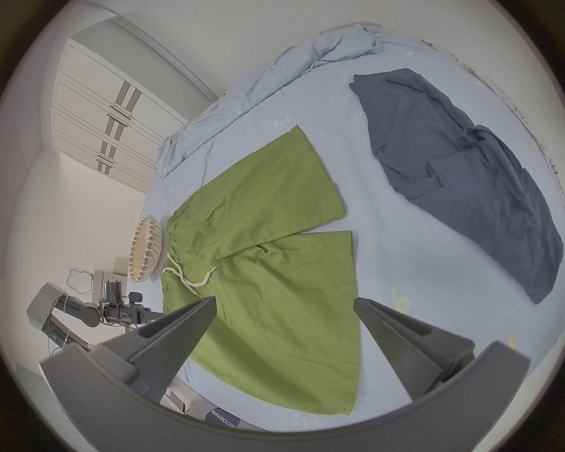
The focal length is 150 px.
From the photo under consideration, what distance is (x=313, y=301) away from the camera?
0.190m

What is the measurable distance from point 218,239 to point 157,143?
1.556 meters

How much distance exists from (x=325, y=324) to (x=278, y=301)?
0.247 feet

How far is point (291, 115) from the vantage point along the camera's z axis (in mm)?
357

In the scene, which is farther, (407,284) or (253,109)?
(253,109)

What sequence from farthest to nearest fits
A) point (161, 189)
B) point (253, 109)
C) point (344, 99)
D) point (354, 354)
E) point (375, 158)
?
point (161, 189)
point (253, 109)
point (344, 99)
point (375, 158)
point (354, 354)

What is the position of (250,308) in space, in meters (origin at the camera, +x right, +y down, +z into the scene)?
(-0.053, 0.134, 0.228)

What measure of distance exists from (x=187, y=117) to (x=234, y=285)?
138.9 centimetres

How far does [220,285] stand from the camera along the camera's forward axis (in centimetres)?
25.7

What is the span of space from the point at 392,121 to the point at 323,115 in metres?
0.156

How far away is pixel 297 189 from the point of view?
256 mm

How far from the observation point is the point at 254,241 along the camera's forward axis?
0.256 meters

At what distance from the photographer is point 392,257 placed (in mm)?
166

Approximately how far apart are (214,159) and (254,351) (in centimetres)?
55.7

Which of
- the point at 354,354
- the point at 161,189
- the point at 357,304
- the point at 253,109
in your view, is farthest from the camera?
the point at 161,189

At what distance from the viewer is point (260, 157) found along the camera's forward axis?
347 millimetres

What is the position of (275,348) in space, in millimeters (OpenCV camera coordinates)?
(-11, 185, 193)

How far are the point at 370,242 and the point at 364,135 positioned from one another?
7.89 inches

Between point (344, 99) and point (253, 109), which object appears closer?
point (344, 99)

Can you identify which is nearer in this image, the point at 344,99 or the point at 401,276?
the point at 401,276

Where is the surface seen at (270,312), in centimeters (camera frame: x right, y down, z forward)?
(-1.8, 13.3, 21.5)

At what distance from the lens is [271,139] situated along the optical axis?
35.9cm

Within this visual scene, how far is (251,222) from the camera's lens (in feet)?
0.843
